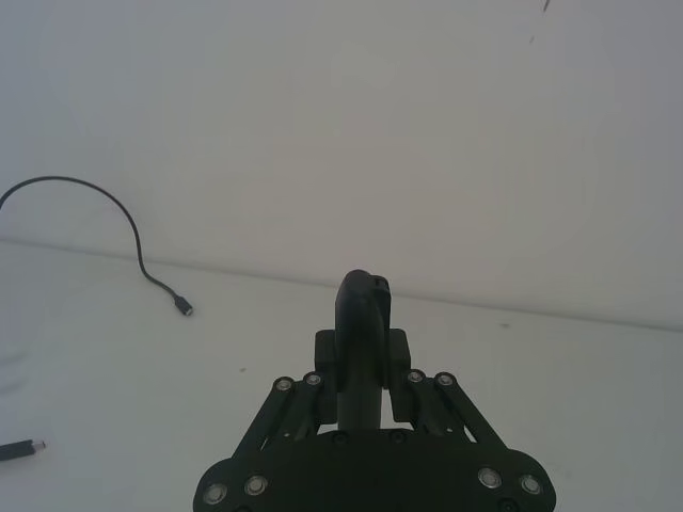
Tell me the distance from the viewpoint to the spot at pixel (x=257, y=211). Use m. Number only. 0.565
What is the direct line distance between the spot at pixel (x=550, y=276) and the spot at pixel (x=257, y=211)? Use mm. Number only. 389
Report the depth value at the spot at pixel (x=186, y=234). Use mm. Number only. 606
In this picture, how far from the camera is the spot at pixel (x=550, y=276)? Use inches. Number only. 20.9
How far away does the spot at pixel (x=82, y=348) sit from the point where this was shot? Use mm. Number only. 458
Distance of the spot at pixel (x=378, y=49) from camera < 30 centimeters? No.
